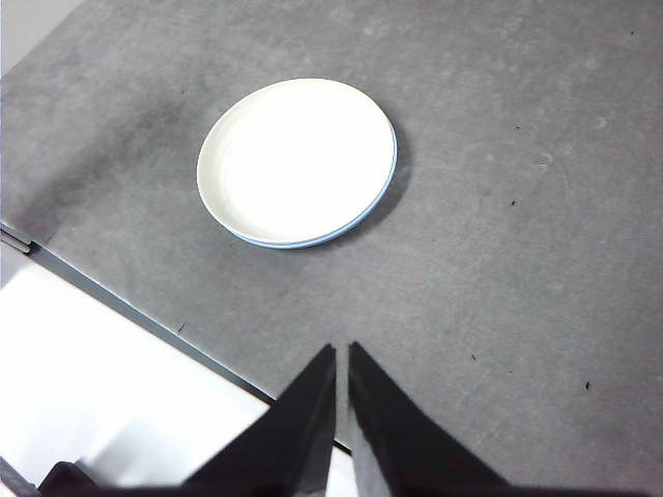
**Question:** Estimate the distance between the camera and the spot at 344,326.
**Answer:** 409 millimeters

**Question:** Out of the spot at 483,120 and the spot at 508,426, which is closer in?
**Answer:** The spot at 508,426

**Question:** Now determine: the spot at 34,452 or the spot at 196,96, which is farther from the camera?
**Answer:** The spot at 196,96

